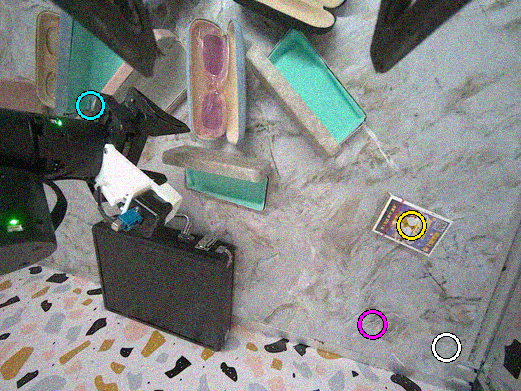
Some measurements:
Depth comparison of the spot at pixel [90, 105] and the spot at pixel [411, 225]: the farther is the spot at pixel [90, 105].
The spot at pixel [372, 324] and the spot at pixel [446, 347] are 0.118 metres apart.
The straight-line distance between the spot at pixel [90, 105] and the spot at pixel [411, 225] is 0.588 metres.
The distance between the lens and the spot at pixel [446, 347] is 0.379 metres.
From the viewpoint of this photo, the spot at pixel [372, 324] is 0.407 metres away.
